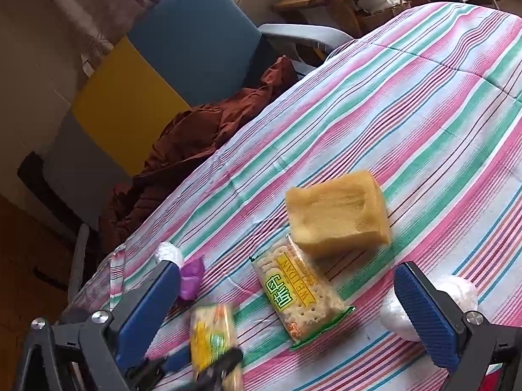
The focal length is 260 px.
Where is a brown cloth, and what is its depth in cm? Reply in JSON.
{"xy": [198, 131], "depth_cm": 53.6}
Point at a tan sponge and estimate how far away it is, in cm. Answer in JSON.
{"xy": [337, 216], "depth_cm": 19.3}
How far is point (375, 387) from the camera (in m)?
0.135
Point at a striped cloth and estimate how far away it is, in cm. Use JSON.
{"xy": [483, 122], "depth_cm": 20.0}
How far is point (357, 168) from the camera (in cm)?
25.9
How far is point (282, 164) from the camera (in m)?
0.331
